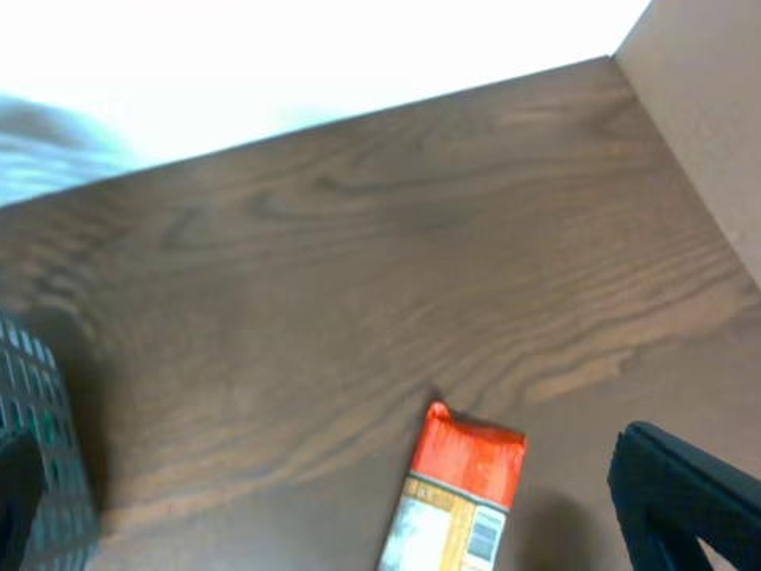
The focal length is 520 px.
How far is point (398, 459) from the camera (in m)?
0.454
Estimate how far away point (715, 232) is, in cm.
53.1
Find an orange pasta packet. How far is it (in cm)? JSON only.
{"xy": [460, 484], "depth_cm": 41.9}
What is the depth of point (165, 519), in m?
0.436
